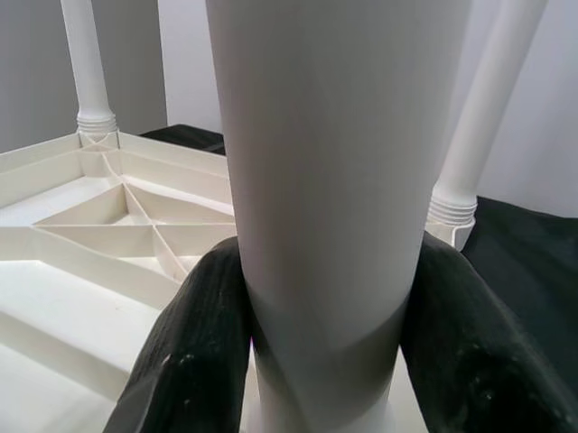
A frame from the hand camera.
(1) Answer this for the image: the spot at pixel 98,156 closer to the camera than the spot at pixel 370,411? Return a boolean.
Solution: false
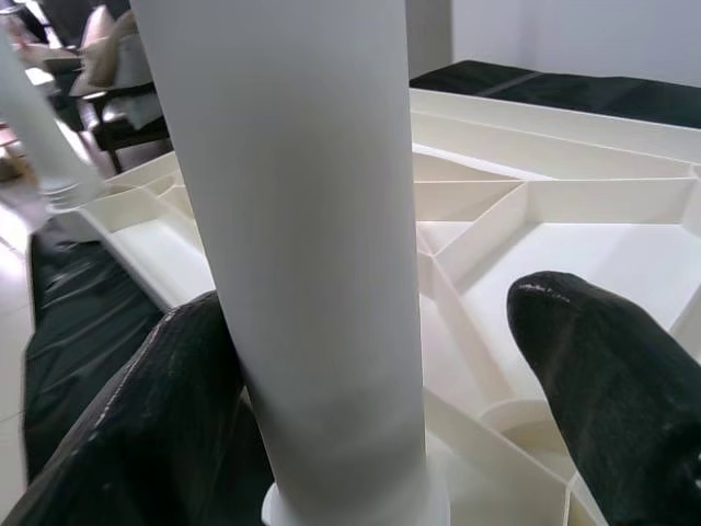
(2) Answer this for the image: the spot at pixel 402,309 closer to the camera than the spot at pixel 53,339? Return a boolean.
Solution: true
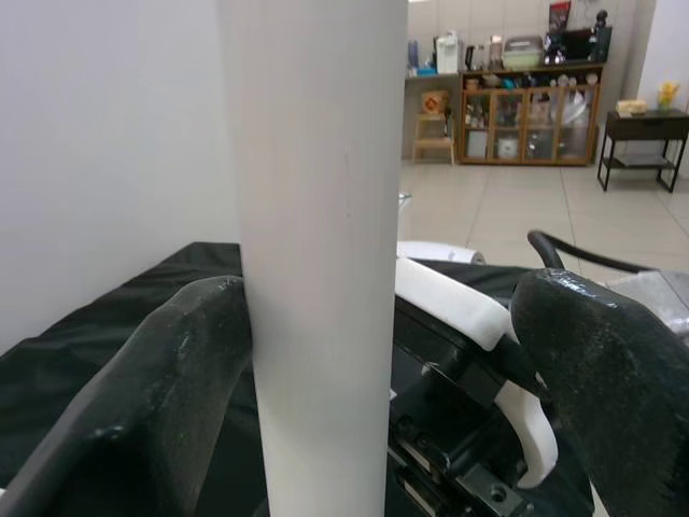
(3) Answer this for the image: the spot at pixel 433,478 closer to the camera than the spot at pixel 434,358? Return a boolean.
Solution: false
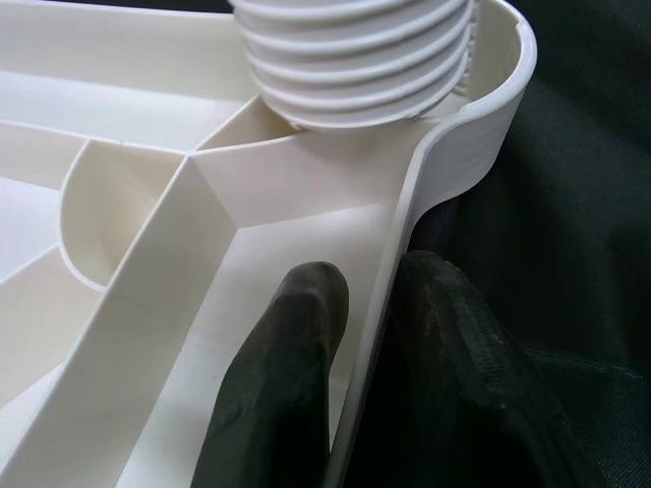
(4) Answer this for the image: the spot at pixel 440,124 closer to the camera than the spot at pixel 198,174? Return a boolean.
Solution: true
